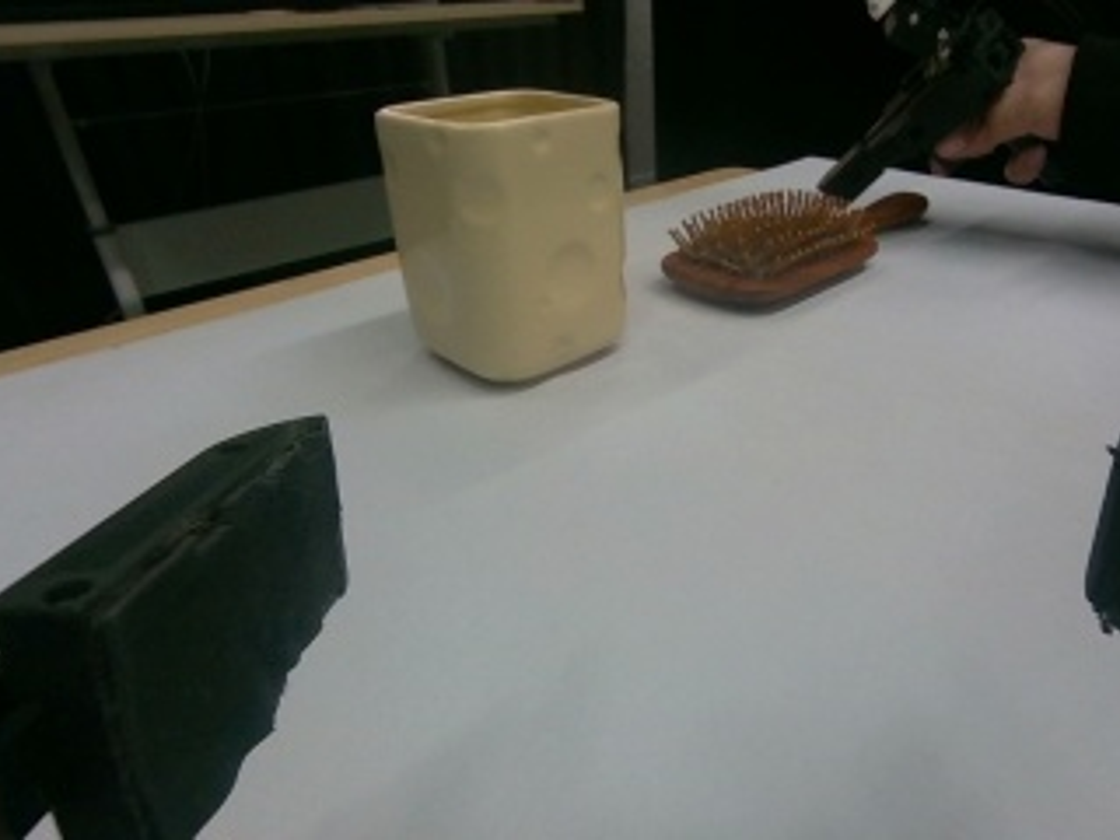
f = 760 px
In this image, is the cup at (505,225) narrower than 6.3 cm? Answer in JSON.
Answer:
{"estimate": false}
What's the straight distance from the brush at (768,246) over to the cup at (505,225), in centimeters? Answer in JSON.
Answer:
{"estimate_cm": 17.9}
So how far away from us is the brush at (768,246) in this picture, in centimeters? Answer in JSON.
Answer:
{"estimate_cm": 42.4}
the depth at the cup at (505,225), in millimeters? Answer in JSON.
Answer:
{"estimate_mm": 295}
